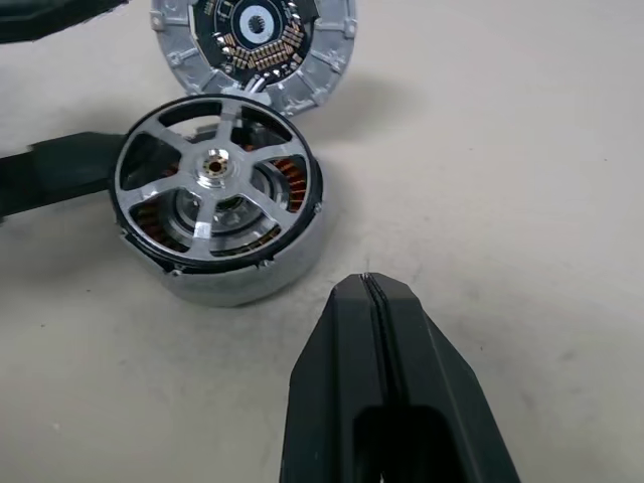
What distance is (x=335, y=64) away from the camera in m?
0.193

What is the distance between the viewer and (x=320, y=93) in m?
0.197

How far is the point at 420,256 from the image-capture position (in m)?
0.185

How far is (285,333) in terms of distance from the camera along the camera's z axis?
0.550ft

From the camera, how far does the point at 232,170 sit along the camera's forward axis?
169mm

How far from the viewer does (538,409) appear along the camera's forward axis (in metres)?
0.142

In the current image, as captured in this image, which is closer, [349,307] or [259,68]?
[349,307]

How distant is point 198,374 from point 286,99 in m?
0.135

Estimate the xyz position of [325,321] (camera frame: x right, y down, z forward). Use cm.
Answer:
(0.1, 1.5, 7.4)

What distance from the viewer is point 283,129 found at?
185 mm

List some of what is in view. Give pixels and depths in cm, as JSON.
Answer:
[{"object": "motor housing", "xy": [242, 286], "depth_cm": 16.2}, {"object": "spoked rotor", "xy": [217, 185], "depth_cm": 16.5}]

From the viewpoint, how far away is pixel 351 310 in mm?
73

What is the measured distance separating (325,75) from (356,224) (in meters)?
0.075

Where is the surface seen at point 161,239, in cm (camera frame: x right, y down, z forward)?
(-6.4, -0.1, 16.1)

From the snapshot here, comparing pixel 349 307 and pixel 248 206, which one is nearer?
pixel 349 307

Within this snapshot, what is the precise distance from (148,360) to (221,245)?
5.6 centimetres

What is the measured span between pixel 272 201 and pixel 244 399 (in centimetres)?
7.9
